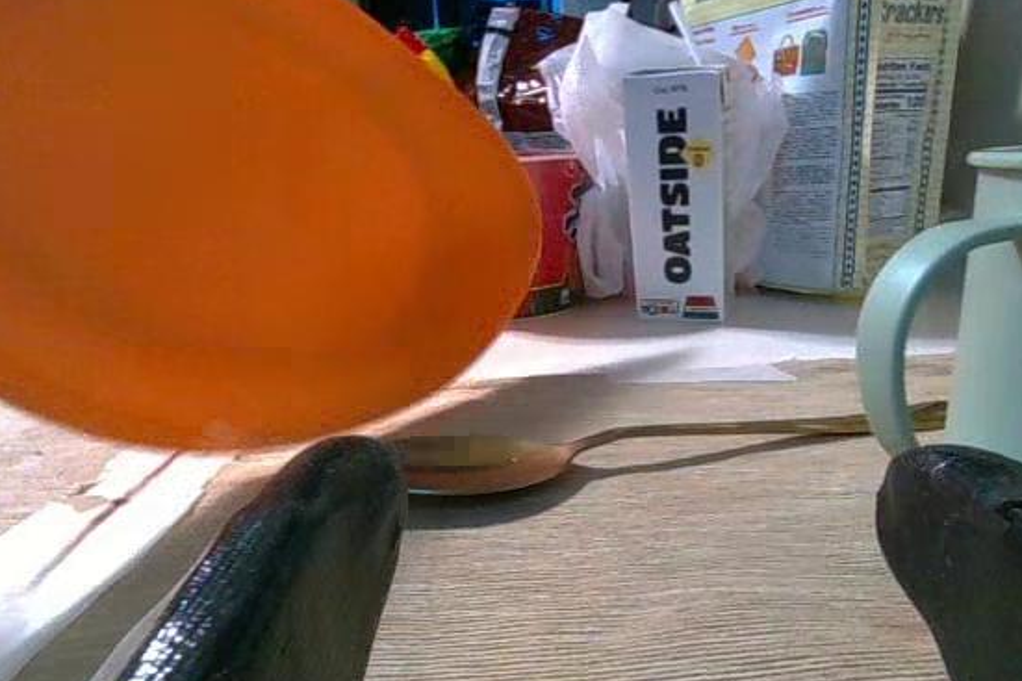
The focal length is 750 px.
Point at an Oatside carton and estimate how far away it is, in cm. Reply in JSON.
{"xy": [672, 106], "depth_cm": 33.3}
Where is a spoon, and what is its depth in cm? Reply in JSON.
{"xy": [433, 455], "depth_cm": 21.4}
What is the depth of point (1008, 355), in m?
0.152
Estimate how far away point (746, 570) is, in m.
0.154
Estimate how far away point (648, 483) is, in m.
0.193
